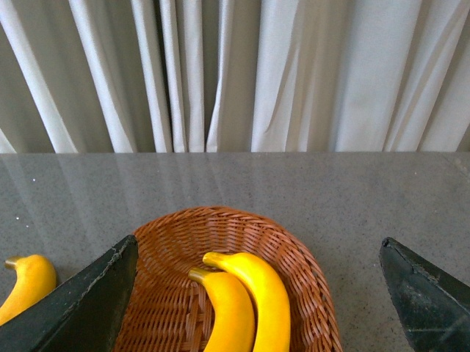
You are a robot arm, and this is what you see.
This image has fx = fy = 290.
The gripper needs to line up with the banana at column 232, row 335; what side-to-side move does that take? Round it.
left by 0.01 m
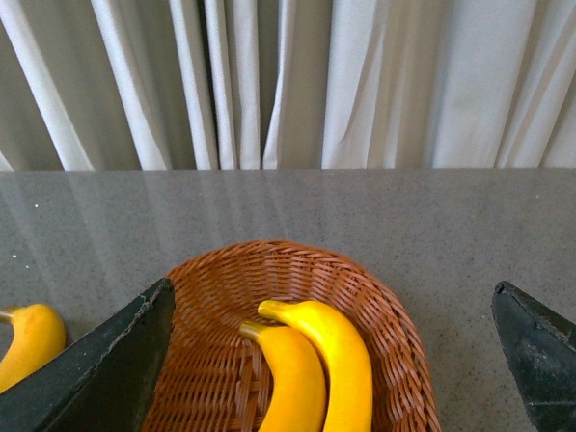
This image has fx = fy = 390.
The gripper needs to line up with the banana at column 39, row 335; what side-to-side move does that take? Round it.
left by 0.24 m
